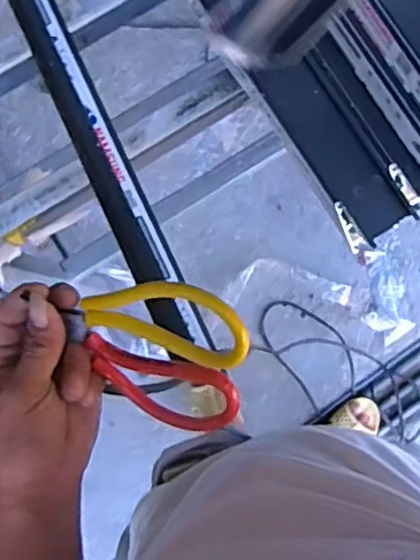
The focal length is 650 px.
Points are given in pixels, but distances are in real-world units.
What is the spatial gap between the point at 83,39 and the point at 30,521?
1.807ft

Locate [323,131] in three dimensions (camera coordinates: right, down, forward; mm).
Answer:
(115, -151, 639)

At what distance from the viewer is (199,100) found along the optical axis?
72.9 centimetres

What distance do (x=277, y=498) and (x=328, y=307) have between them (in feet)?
3.53

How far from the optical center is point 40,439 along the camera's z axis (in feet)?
1.35

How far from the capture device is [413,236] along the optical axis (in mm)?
1437

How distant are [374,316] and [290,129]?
86.5 centimetres

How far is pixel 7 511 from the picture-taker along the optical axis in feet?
1.39

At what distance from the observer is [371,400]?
1418 millimetres

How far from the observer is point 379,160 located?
24.68 inches

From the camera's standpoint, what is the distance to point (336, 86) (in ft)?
2.02

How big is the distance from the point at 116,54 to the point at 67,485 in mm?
1292

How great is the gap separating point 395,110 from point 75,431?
0.39 metres

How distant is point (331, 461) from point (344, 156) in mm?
324

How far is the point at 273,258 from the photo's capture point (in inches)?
56.40

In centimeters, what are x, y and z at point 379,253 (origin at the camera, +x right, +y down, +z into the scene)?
(38.3, -6.4, 145.6)

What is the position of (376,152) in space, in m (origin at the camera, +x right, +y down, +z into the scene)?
(0.165, -0.127, 0.626)

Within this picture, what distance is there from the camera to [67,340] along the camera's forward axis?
0.42 metres
